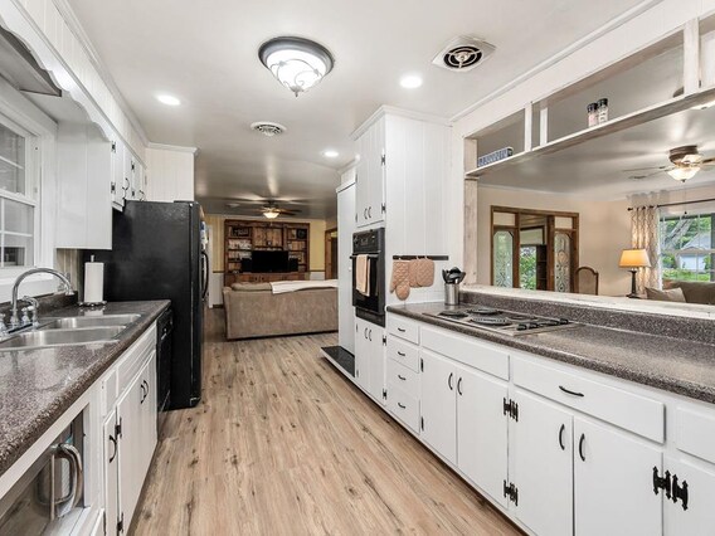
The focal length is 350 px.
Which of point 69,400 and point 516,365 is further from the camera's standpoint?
point 516,365

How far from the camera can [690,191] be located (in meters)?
3.48

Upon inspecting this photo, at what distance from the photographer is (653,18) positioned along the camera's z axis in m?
1.57

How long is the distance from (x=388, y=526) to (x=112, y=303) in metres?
2.45

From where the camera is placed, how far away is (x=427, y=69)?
2235 mm

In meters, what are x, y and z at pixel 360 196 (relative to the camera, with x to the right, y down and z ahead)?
(0.04, -0.66, 3.18)

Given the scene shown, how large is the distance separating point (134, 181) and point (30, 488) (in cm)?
295

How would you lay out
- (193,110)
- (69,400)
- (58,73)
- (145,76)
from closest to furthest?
1. (69,400)
2. (58,73)
3. (145,76)
4. (193,110)

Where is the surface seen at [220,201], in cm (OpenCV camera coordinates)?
(-281, -137, 729)

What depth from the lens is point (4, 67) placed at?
68.3 inches

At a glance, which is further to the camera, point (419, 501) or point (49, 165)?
point (49, 165)

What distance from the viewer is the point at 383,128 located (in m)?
2.80

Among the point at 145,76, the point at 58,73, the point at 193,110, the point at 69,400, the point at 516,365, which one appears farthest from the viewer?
the point at 193,110

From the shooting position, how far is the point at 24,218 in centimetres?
233

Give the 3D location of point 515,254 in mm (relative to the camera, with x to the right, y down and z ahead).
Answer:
(2251, -187, 4791)

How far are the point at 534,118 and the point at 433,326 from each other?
1.85 meters

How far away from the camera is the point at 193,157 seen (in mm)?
4021

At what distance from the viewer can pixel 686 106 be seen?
4.92 feet

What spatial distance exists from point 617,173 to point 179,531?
4921 millimetres

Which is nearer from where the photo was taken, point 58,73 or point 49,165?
point 58,73

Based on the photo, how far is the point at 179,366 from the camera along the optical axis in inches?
116

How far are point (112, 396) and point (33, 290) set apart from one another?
4.28 feet

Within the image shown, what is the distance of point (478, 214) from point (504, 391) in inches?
141
